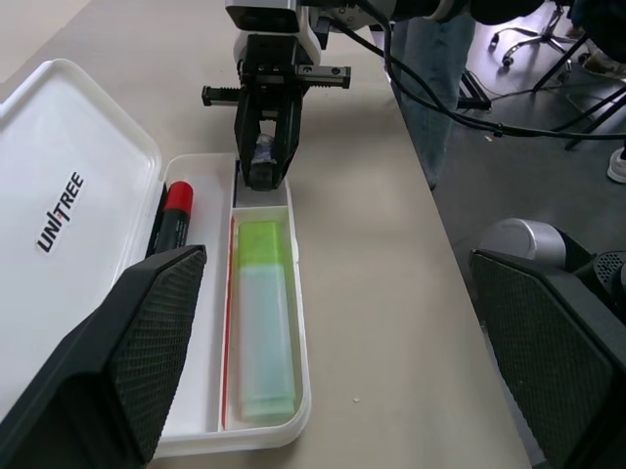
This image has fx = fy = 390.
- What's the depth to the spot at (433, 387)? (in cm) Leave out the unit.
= 18.7
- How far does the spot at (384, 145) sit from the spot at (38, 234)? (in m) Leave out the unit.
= 0.255
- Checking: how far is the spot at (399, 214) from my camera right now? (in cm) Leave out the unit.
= 27.2
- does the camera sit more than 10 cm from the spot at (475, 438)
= Yes
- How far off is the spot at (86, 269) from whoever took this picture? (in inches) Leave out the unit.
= 7.1
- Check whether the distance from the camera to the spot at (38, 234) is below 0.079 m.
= No
